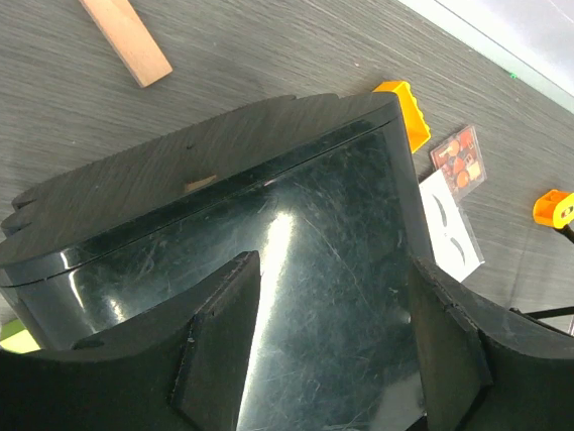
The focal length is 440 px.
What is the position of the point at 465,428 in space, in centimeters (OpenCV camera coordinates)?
(3.3, 4.0, 7.8)

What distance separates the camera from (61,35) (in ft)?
0.993

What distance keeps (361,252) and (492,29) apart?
1.275 feet

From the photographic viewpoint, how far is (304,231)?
193mm

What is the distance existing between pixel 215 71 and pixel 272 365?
9.45 inches

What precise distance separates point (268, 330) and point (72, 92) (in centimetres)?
22.5

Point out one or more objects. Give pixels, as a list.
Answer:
- orange block (409, 112)

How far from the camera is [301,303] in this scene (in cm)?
20.0

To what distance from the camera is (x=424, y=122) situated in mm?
413

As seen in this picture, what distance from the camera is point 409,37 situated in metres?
0.420

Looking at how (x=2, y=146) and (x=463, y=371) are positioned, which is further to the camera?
(x=2, y=146)

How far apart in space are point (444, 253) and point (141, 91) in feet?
1.181

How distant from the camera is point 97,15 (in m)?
0.298

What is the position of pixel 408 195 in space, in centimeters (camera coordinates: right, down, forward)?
(6.3, -1.0, 22.1)

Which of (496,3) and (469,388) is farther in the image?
(496,3)

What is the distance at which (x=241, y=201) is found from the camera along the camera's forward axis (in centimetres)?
17.9

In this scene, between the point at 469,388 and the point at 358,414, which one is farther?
the point at 358,414

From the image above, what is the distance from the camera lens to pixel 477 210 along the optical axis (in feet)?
1.690
